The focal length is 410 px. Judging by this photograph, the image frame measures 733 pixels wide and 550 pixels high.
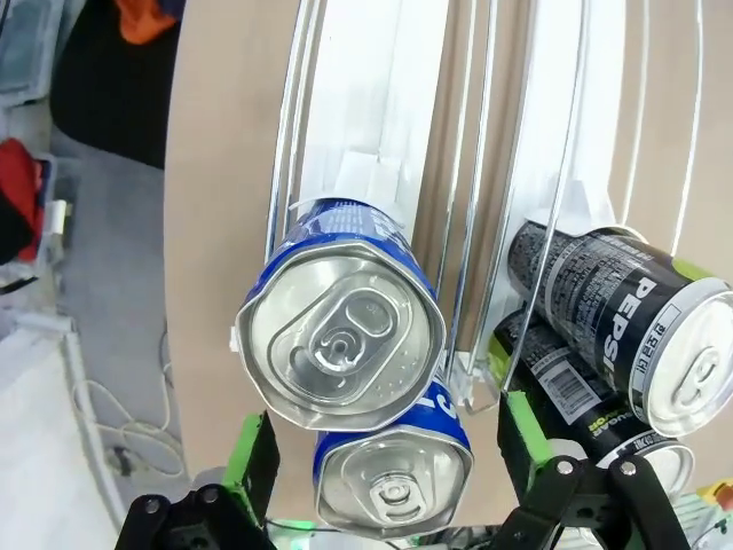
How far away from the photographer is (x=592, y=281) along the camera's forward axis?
5.69 inches

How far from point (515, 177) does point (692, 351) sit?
14.6 cm

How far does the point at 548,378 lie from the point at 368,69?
0.18 m

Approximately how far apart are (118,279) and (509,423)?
4.468ft

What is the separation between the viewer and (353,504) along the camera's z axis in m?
0.12

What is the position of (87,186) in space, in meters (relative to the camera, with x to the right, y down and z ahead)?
(-0.909, -0.351, 1.061)

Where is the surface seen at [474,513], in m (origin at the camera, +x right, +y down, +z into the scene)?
(0.087, 0.189, 0.320)

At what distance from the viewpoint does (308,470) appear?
0.29 meters

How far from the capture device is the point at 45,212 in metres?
0.93

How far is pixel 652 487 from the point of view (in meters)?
0.08

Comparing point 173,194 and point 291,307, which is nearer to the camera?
point 291,307

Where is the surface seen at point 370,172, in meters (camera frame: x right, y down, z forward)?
(-0.002, -0.068, 0.218)

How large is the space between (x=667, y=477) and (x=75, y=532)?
1.93m

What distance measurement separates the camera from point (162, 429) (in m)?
1.36

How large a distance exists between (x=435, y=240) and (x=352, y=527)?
163mm

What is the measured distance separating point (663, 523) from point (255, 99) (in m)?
0.25

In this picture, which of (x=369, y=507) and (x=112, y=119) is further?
(x=112, y=119)

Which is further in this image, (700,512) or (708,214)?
(700,512)

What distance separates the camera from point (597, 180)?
0.730 ft

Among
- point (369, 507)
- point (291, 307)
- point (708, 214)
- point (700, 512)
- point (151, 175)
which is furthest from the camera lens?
point (151, 175)

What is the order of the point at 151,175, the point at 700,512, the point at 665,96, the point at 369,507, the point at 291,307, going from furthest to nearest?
the point at 151,175 → the point at 700,512 → the point at 665,96 → the point at 369,507 → the point at 291,307

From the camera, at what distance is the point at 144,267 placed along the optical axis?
1160mm

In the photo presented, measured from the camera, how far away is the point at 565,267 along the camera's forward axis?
16.7cm
